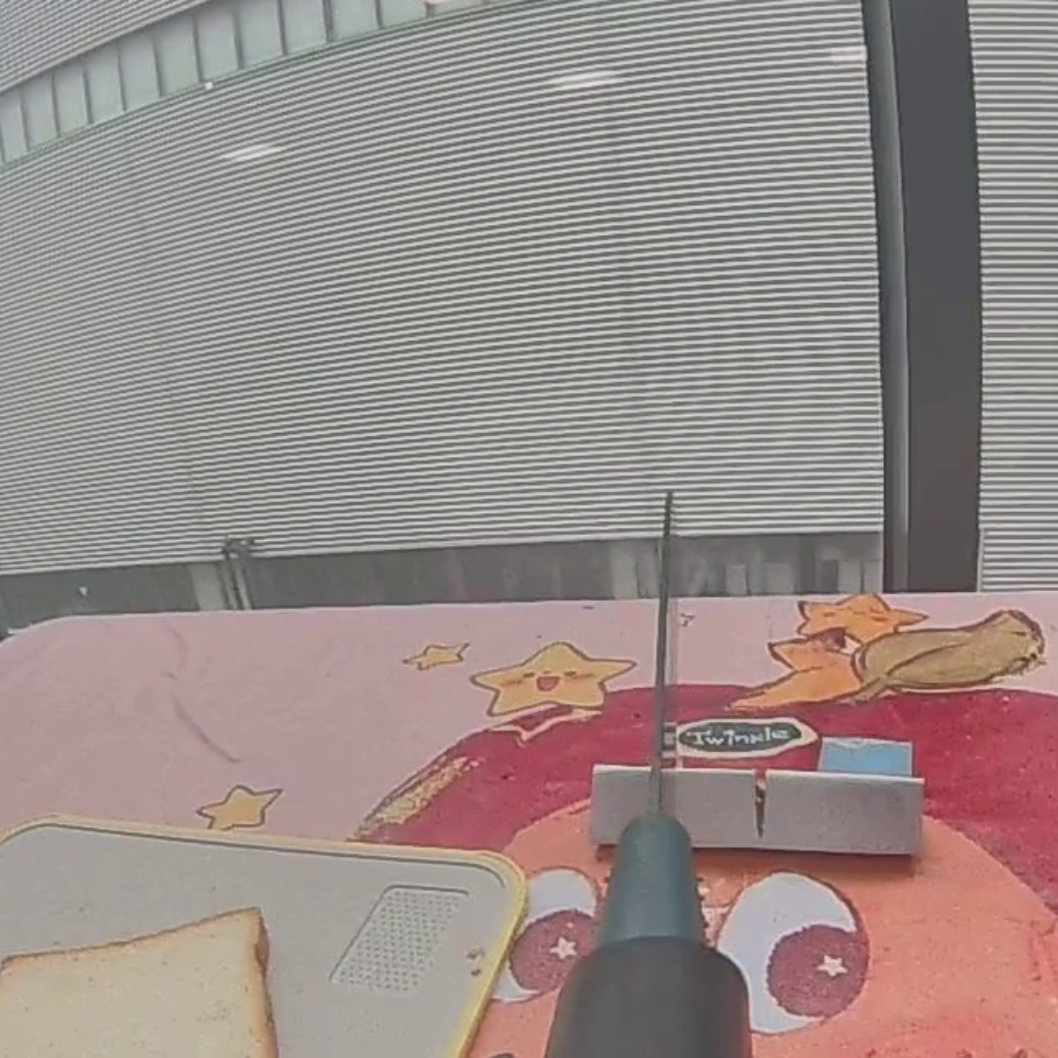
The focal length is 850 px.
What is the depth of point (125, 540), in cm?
111.8
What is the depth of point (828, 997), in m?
0.229
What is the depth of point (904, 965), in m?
0.236
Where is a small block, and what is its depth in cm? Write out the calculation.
Location: (816, 812)
Edge pixels: (763, 810), (923, 816)
Apparent size = sqrt((923 - 763)^2 + (816 - 810)^2) = 160 px
True size: about 5.4 cm
Depth = focal length * true size / apparent size = 850 * 5.4 / 160 = 28.7 cm
